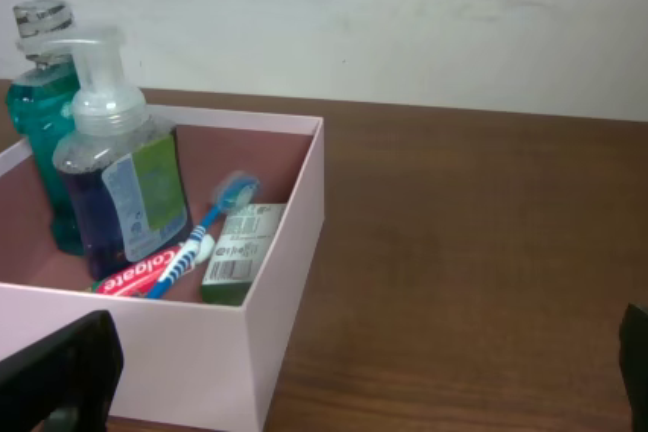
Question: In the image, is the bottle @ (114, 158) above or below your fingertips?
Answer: Above.

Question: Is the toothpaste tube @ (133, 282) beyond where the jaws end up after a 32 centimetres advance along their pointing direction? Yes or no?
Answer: No.

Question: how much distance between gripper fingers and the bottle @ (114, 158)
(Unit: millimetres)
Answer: 257 millimetres.

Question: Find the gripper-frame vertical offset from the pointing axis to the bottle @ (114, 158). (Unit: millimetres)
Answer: Down by 55 millimetres.

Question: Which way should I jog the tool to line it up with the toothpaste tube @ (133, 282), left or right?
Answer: Left.

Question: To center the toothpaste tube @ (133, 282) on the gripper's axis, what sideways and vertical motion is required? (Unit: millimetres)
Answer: Left by 147 millimetres; down by 136 millimetres.

